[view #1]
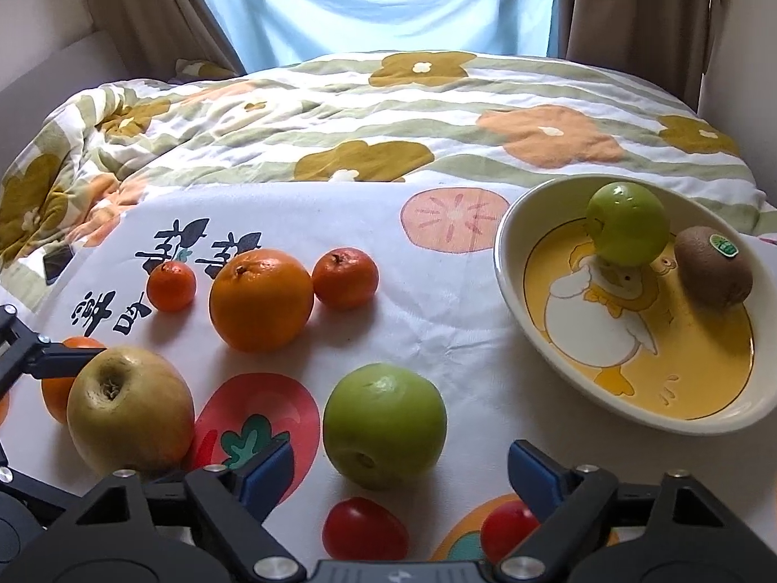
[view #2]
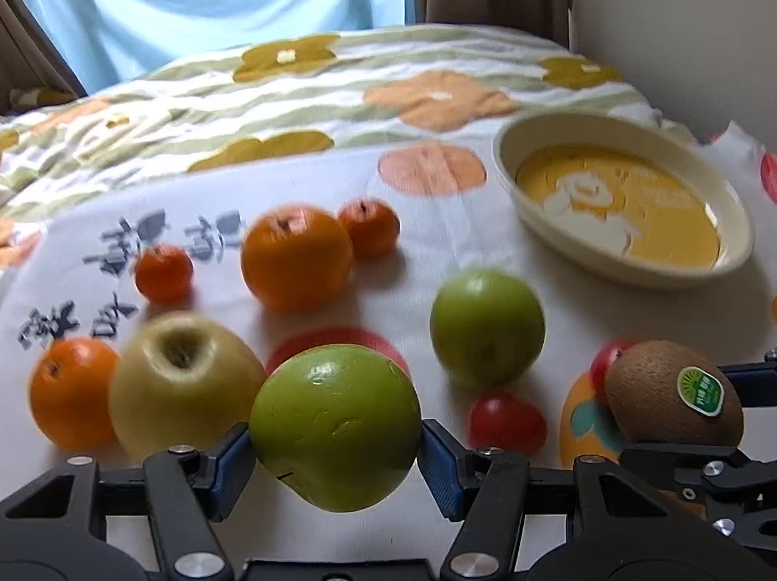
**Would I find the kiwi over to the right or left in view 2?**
right

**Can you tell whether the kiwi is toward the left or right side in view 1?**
right

